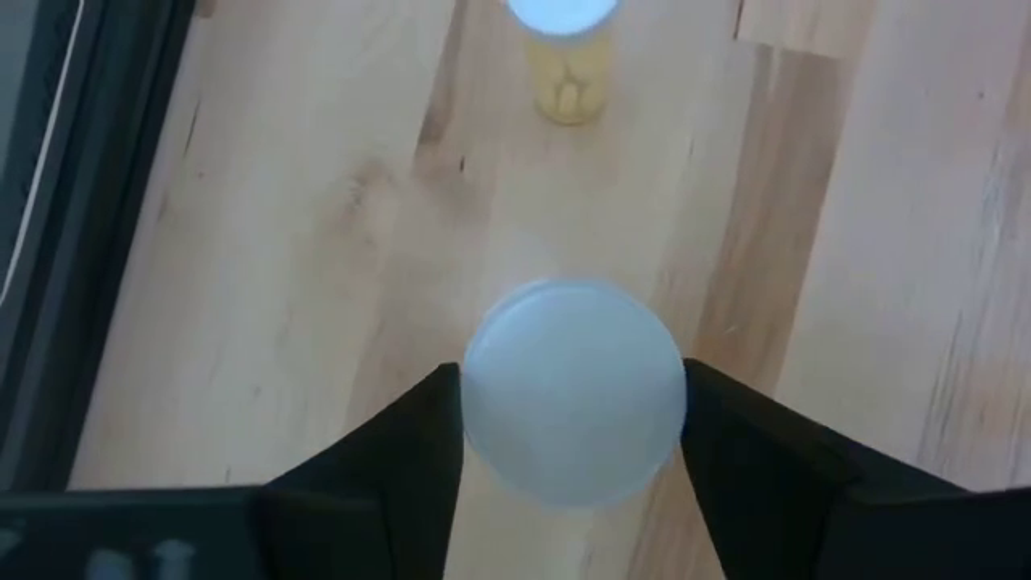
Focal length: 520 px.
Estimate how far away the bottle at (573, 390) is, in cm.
10.4
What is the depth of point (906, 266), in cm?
16.0
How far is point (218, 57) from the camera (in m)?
0.187
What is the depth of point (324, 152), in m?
0.182
